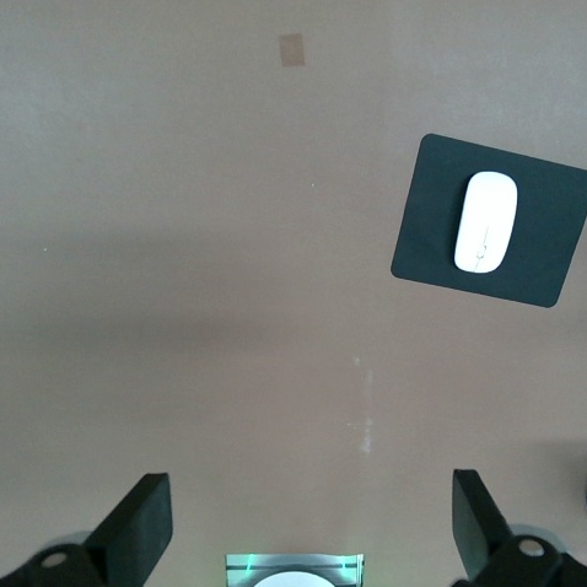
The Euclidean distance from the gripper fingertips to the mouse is 42.9 cm.
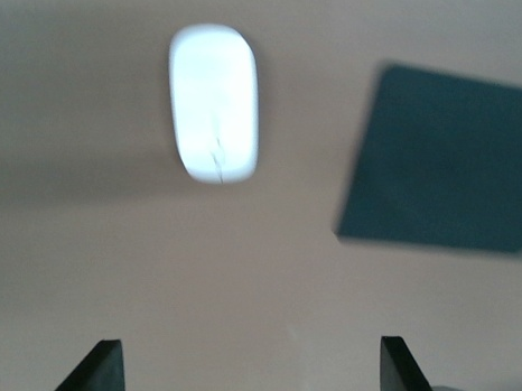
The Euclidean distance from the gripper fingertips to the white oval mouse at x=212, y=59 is 21.1 cm.
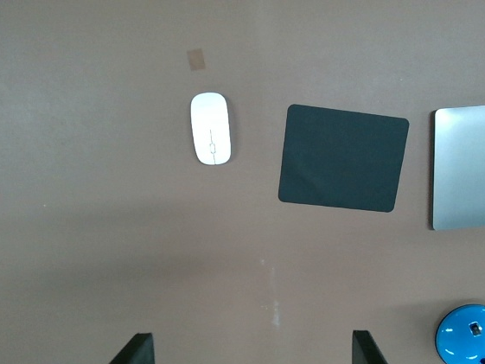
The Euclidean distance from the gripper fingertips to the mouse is 43.9 cm.
